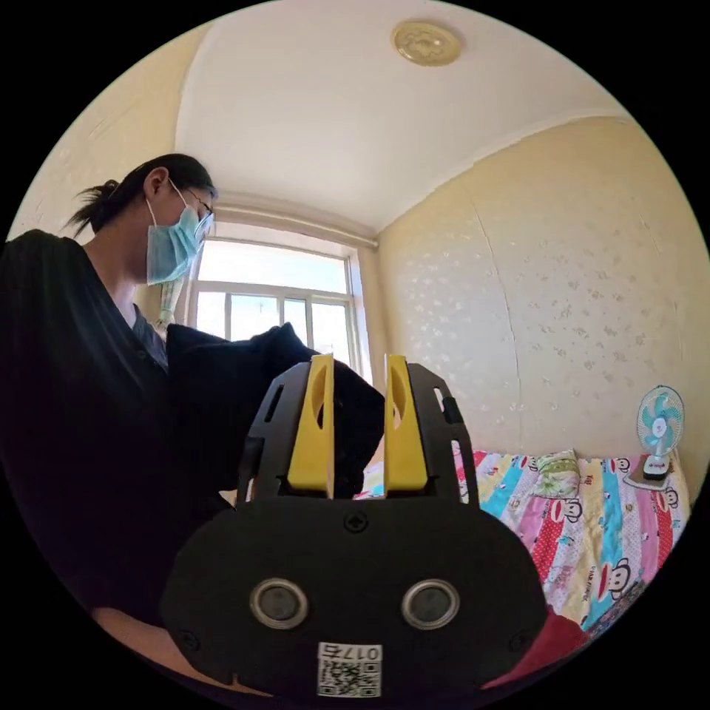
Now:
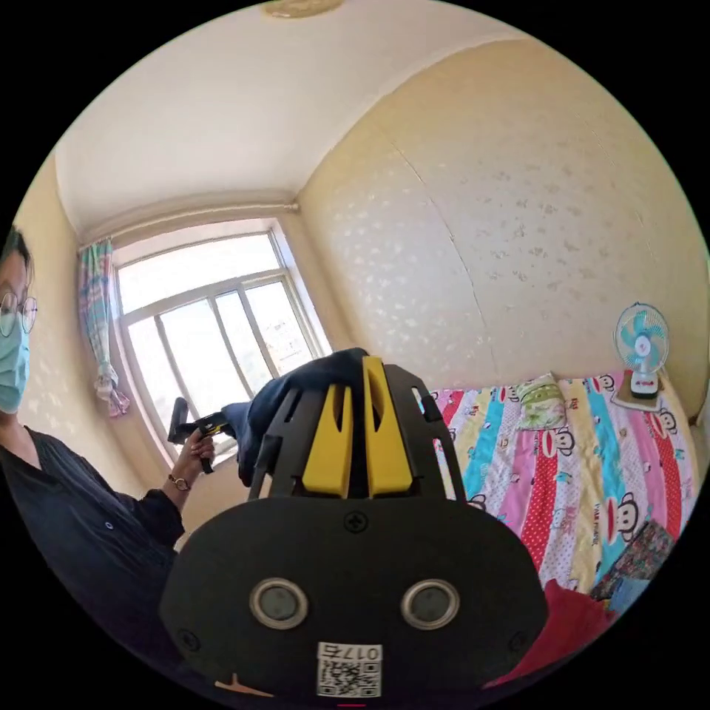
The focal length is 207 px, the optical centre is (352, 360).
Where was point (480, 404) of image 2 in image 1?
[500, 466]
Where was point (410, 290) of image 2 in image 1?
[460, 346]
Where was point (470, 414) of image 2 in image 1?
[489, 474]
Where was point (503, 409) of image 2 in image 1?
[521, 475]
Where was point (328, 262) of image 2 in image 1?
[391, 301]
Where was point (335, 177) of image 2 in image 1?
[416, 227]
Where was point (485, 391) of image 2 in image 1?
[507, 457]
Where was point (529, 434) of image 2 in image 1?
[541, 500]
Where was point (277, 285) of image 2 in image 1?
[340, 308]
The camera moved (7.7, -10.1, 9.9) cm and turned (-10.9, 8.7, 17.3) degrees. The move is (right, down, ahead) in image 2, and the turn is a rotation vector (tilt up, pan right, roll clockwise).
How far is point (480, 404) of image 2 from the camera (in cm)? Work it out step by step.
Match in image 1: (500, 466)
Lens distortion: too large to triangulate
Depth by eye ≈ 118.1 cm
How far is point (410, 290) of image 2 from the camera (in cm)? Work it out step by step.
Match in image 1: (460, 346)
Lens distortion: too large to triangulate
Depth by eye ≈ 148.7 cm
